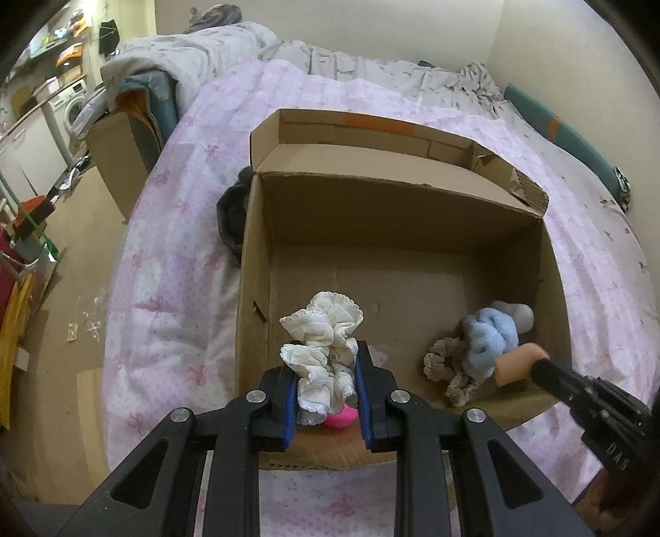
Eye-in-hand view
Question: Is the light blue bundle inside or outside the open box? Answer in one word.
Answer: Inside

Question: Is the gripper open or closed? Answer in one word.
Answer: Closed

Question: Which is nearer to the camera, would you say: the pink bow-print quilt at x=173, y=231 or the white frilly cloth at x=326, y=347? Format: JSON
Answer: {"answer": "white frilly cloth"}

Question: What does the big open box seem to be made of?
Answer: It seems to be made of brown cardboard.

